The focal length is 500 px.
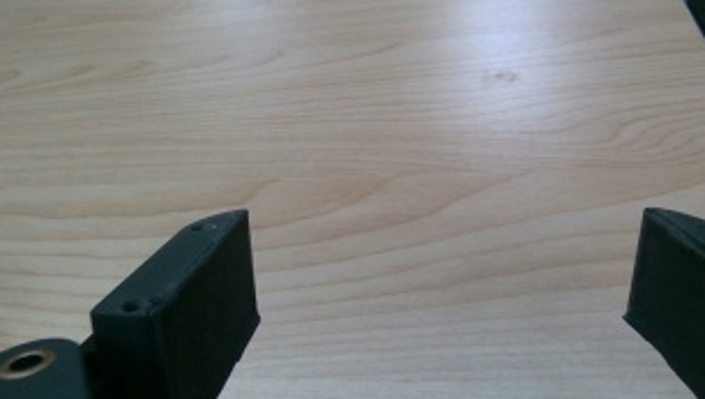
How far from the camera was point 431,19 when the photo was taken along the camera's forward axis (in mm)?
277

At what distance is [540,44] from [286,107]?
0.13 metres

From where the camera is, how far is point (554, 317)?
155mm

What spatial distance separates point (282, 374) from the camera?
0.16m

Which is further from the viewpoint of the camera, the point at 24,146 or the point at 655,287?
the point at 24,146

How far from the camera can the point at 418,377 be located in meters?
0.15

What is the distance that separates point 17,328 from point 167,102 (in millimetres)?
127

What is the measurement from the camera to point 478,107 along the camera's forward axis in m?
0.22

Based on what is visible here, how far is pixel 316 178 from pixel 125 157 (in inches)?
3.92

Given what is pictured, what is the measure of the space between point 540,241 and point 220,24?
239 mm

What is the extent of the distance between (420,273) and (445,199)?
0.113 ft

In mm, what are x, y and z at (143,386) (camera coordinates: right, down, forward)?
(-28, 25, 69)

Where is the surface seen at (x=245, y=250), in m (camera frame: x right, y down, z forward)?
(-0.019, 0.009, 0.092)

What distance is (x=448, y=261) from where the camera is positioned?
0.18m

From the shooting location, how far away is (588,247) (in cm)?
16.8

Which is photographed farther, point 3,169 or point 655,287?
point 3,169

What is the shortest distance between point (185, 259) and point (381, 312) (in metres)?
0.10

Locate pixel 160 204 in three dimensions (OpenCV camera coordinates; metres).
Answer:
(-0.082, 0.002, 0.225)

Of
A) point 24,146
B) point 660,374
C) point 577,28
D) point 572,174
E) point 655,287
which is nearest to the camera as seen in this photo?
point 655,287

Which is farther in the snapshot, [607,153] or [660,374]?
[607,153]

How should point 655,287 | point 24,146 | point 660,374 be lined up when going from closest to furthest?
point 655,287, point 660,374, point 24,146

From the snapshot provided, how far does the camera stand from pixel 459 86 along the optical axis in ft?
0.77

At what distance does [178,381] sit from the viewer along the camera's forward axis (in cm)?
7.0
